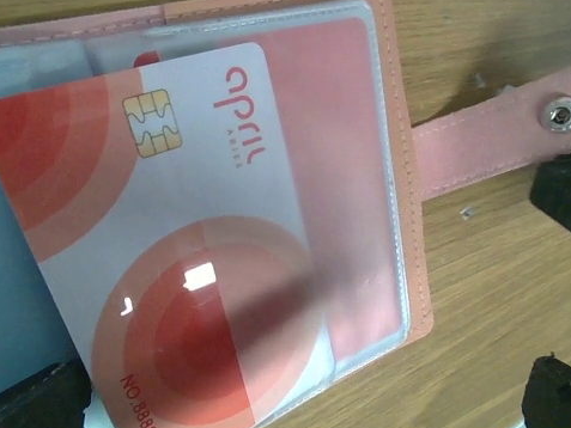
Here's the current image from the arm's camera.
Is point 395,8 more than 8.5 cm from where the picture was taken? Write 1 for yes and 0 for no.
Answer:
1
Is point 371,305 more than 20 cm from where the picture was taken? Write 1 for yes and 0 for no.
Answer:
0
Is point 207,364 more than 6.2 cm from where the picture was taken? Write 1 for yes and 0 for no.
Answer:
1
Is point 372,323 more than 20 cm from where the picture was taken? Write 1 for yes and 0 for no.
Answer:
0
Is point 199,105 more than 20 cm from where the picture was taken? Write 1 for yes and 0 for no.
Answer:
0
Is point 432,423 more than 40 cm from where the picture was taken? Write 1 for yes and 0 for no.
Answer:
0
